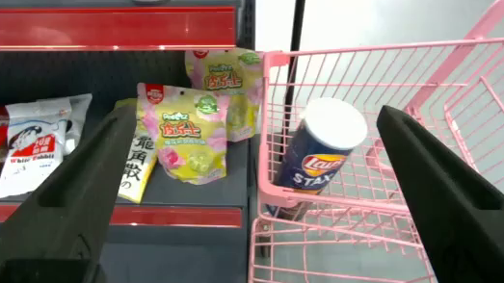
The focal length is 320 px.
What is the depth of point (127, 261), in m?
0.94
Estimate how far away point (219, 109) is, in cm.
54.6
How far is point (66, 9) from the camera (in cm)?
31.0
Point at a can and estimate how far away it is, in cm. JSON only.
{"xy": [331, 131], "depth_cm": 34.2}
